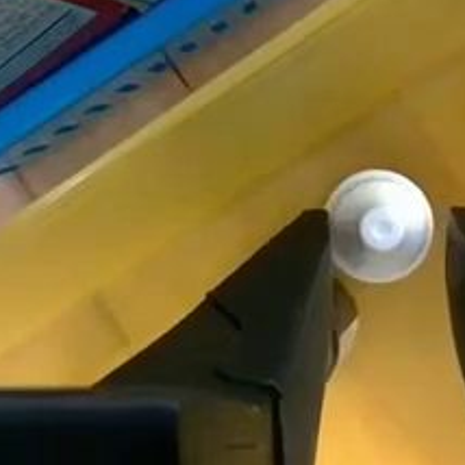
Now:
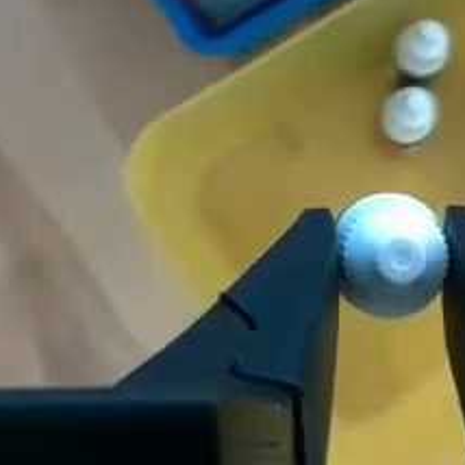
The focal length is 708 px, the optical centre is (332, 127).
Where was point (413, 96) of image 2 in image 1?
hidden
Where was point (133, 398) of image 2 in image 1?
on the gripper
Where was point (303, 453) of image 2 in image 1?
on the gripper
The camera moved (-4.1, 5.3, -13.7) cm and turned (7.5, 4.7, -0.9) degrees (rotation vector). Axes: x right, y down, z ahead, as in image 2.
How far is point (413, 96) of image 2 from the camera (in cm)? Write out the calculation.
Same point in image 1: hidden, so can't triangulate
Depth by eye ≈ 23.4 cm
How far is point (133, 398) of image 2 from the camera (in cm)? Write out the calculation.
Same point in image 1: it moves with the camera, so can't triangulate
Depth by eye ≈ 3.5 cm
